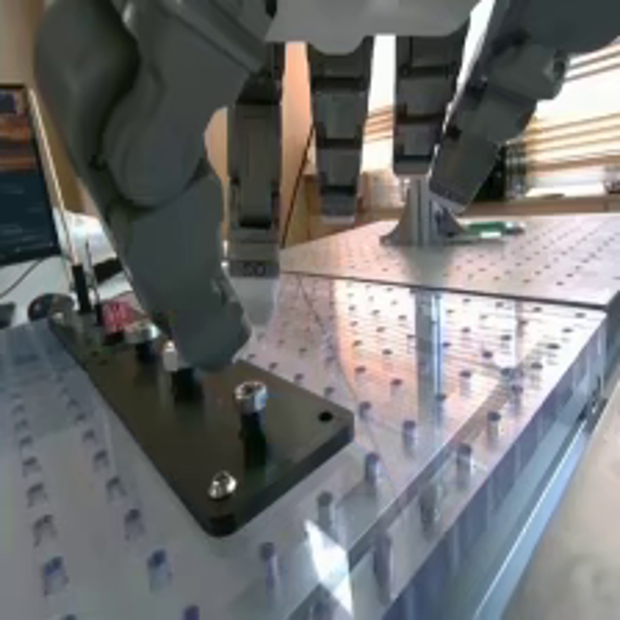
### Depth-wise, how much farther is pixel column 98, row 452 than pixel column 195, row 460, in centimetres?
2.7 cm.

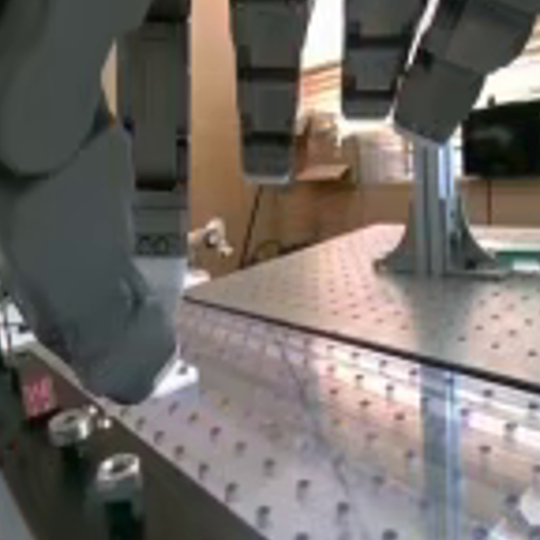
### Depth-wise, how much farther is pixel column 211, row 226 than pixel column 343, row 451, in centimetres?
273.4 cm.

